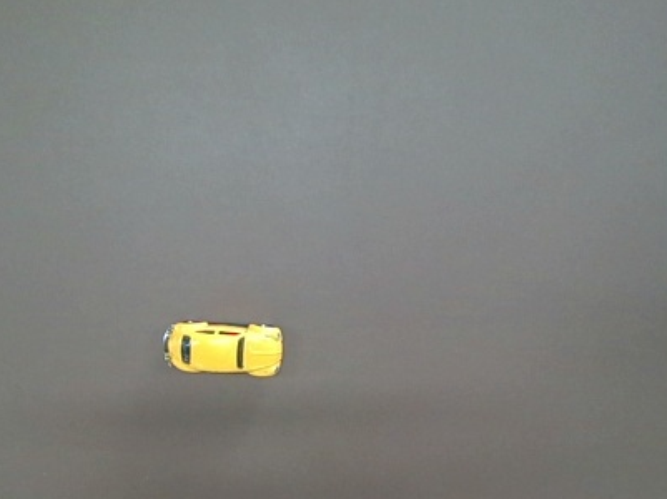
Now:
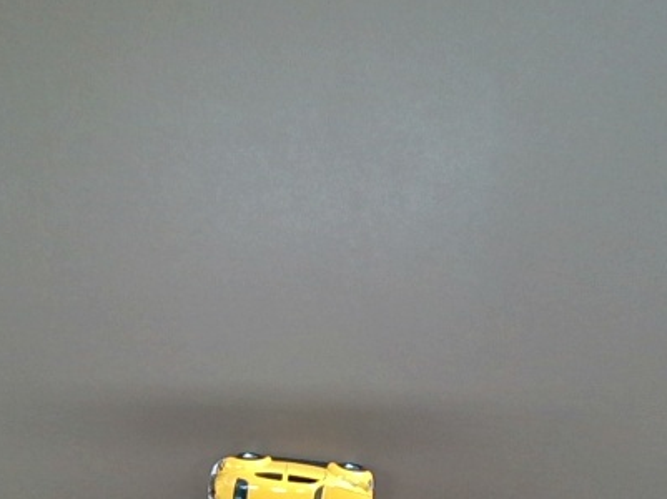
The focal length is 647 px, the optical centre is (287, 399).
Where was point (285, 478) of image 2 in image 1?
[216, 332]
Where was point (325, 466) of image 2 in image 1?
[246, 326]
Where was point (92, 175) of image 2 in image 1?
[63, 119]
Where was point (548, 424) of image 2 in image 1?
[403, 288]
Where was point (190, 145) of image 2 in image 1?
[133, 94]
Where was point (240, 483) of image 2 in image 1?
[185, 339]
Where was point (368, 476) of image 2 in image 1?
[277, 331]
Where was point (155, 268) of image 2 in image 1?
[114, 186]
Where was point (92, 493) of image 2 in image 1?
[78, 357]
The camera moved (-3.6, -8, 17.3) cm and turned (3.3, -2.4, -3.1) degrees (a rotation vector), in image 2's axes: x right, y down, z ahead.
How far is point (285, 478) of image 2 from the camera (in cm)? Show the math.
Same point in image 1: (216, 332)
Lens distortion: small
Without the rotation = (216, 332) rotated by (-3.3, 2.4, 3.1) degrees = (246, 367)
Parallax in y = 367 − 478 = -111 px
Pixels from centre = 367 − 399 = -32 px
Depth = (focal length × move down − pixels from centre × move ahead) / parallax = (647 × (-8) − (-32) × 17.3) / (-111) = (-5176 − (-553.6)) / (-111) = -4622.4 / (-111) = 41.6 cm
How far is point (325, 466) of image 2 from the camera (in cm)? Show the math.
Same point in image 1: (246, 326)
Lens distortion: small
Without the rotation = (246, 326) rotated by (-3.3, 2.4, 3.1) degrees = (276, 362)
Parallax in y = 362 − 466 = -104 px
Pixels from centre = 362 − 399 = -37 px
Depth = (focal length × move down − pixels from centre × move ahead) / parallax = (647 × (-8) − (-37) × 17.3) / (-104) = (-5176 − (-640.1)) / (-104) = -4535.9 / (-104) = 43.6 cm
